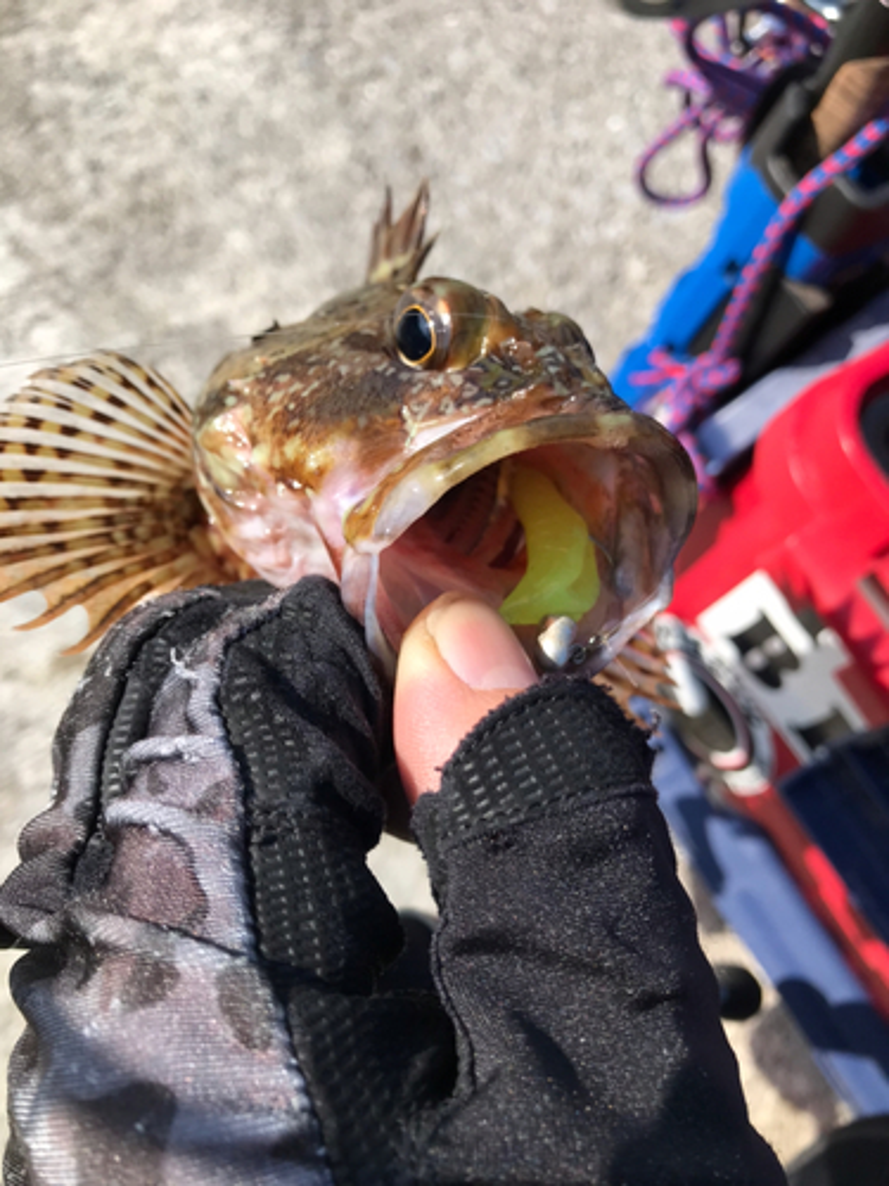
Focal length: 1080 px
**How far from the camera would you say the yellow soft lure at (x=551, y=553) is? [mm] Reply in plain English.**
Looking through the camera, the yellow soft lure at (x=551, y=553) is about 170mm away.

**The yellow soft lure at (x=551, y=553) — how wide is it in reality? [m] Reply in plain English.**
The width across the yellow soft lure at (x=551, y=553) works out to 0.010m.

